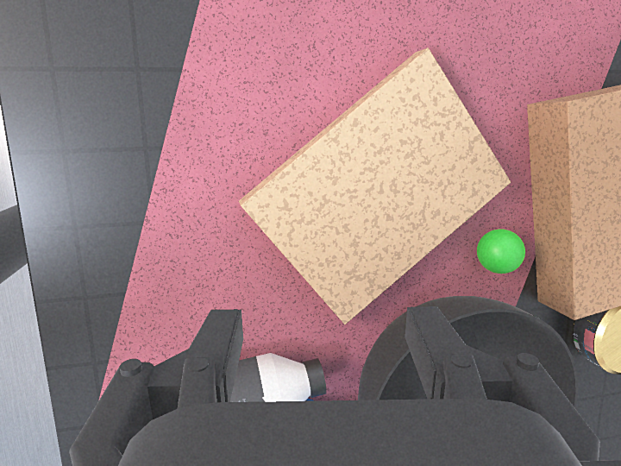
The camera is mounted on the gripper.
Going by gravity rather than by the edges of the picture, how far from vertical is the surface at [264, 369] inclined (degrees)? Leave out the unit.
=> 25
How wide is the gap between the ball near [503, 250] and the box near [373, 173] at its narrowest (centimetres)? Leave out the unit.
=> 2.8
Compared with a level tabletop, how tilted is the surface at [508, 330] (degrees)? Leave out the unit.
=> 62
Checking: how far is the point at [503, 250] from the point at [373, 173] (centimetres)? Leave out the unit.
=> 13.4
